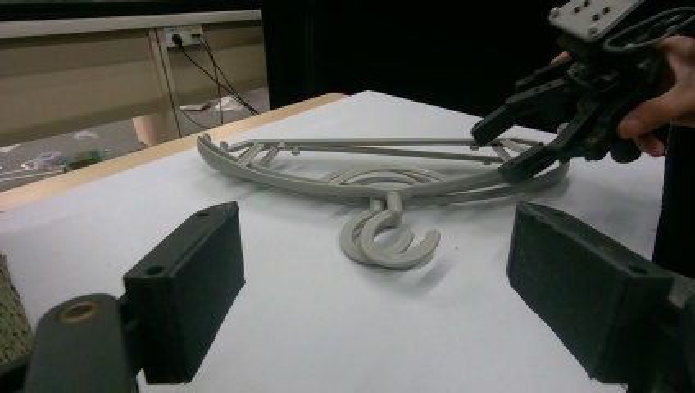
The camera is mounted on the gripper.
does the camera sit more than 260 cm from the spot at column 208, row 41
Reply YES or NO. NO.
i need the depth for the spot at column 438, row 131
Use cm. 54.9 cm.
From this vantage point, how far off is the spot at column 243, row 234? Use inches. 12.9 in.
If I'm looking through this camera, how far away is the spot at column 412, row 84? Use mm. 1153 mm.
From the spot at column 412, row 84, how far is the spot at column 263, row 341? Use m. 1.063 m.
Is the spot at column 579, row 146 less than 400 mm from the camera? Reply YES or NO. YES.
